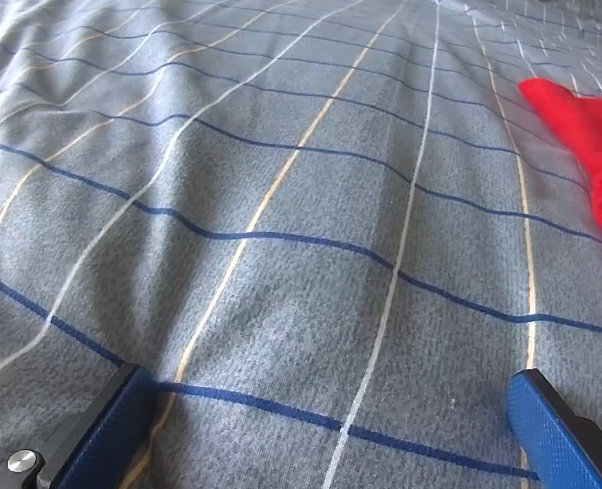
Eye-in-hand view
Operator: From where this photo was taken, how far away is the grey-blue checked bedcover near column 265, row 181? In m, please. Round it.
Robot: Depth: 0.15 metres.
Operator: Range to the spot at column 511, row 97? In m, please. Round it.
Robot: Approximately 0.26 metres.
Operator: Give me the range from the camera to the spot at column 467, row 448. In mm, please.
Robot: It's roughly 85 millimetres from the lens.
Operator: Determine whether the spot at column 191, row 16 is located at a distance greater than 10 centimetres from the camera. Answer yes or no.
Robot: yes
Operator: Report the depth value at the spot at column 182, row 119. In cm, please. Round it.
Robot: 18 centimetres or so.
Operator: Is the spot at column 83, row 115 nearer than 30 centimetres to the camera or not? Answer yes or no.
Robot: yes
